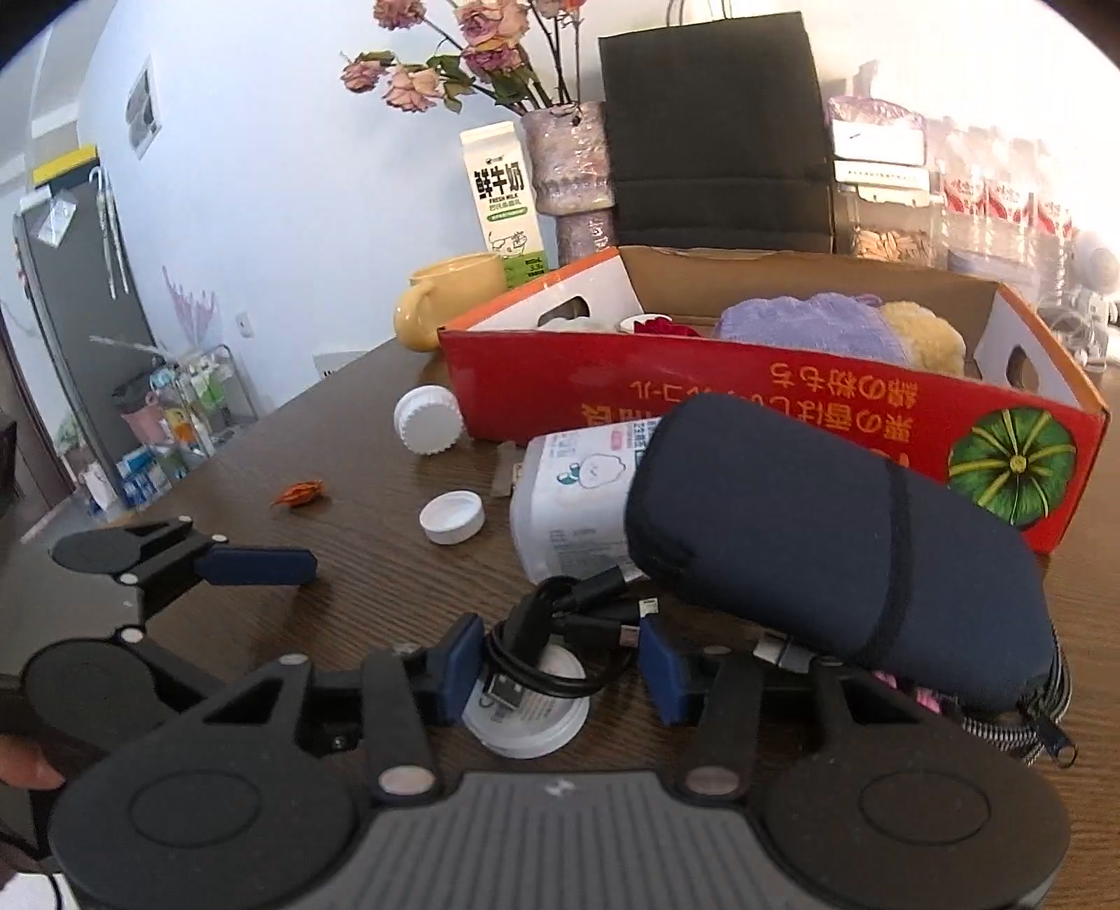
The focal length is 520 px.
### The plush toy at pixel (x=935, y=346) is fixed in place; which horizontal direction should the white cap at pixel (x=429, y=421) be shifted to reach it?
right

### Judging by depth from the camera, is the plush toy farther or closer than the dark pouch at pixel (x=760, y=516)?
farther

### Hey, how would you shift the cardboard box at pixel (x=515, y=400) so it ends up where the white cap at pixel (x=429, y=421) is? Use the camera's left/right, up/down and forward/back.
left: 5.2 cm; down: 0.7 cm; forward: 2.0 cm

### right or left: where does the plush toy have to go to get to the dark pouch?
left

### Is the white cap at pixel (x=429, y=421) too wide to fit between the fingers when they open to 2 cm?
yes

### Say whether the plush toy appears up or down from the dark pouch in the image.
up

